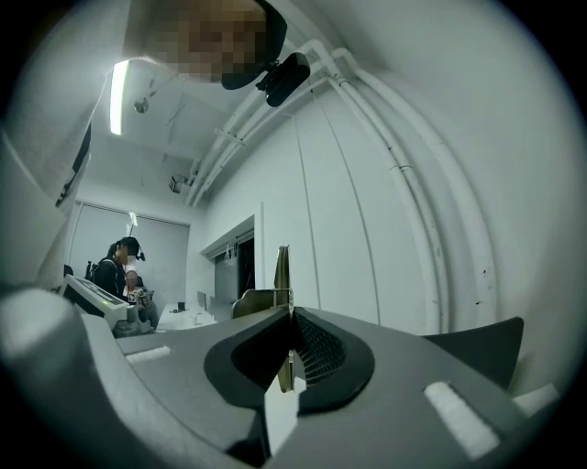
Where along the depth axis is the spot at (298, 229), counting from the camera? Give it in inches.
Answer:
34.2
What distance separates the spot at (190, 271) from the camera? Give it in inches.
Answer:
86.8
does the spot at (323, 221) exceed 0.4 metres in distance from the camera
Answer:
Yes.
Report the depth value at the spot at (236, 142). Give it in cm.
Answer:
135.5
